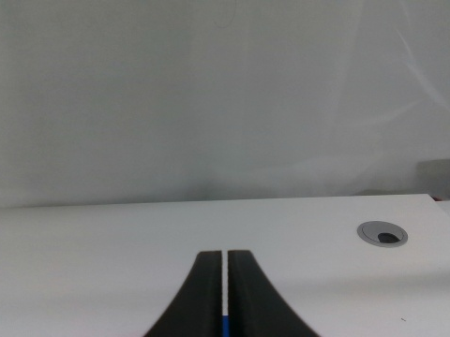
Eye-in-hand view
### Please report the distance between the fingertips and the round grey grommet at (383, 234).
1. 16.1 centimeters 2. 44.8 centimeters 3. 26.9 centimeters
2

